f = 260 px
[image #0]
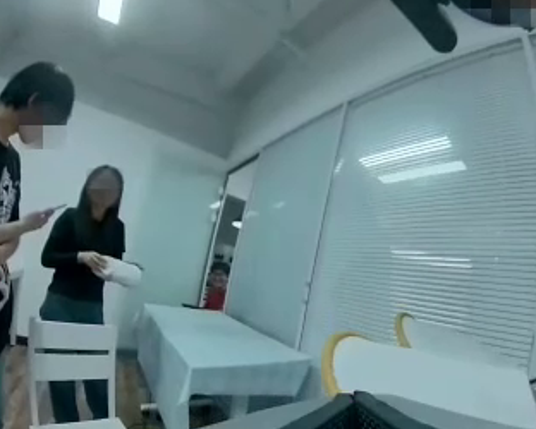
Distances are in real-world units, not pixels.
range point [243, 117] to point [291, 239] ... 2.39 metres
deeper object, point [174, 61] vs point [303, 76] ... Point [174, 61]
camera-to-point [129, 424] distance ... 1.36 metres
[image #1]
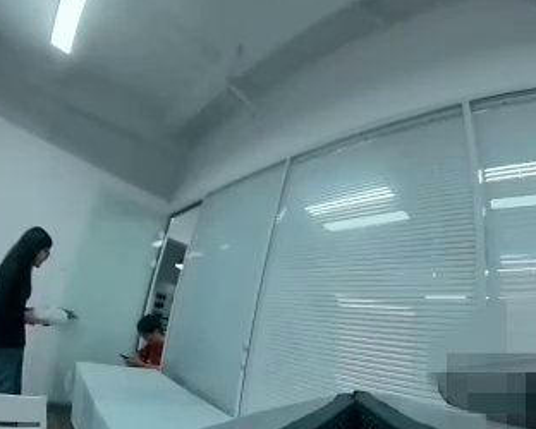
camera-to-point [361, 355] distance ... 0.79 metres
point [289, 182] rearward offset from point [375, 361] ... 0.85 metres
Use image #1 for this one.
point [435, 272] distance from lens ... 0.74 metres
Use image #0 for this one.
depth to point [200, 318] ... 1.69 metres
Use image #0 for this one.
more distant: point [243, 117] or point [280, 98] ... Point [243, 117]
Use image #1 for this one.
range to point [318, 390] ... 0.85 metres
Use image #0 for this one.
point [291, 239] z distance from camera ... 1.61 metres
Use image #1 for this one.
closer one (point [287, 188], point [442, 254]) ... Point [442, 254]
